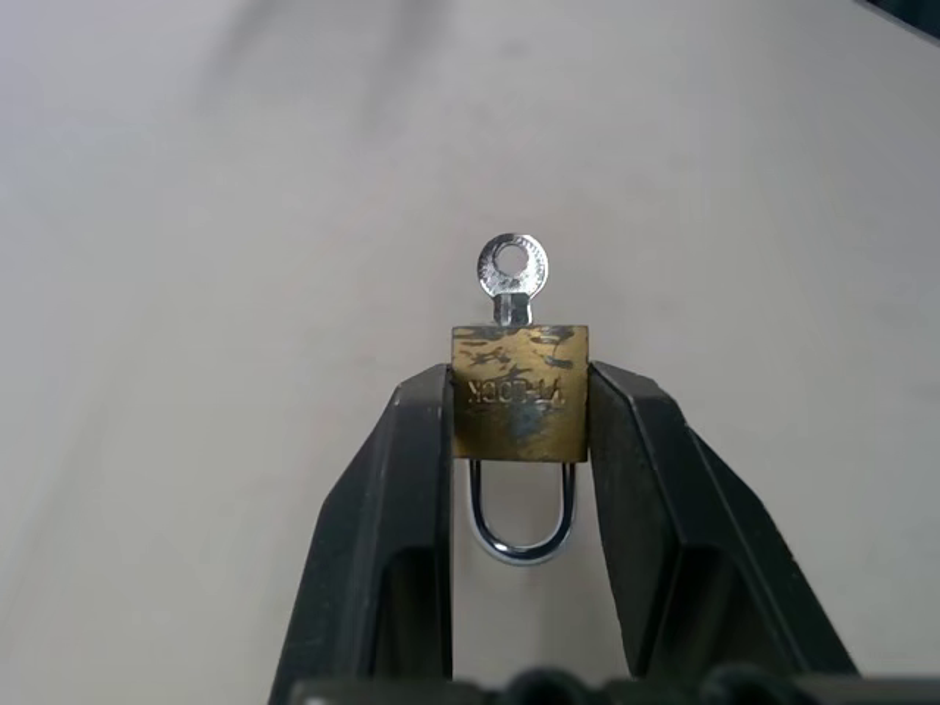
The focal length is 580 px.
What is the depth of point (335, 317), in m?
0.156
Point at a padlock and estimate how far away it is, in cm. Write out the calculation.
Position in the image: (520, 373)
Edge pixels: (516, 563), (521, 235)
Apparent size = √((521 - 516)² + (563 - 235)²) = 328 px
True size ≈ 5.6 cm
Distance = focal length × true size / apparent size = 580 × 5.6 / 328 = 9.9 cm
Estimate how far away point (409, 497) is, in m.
0.067
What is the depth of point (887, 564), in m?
0.107
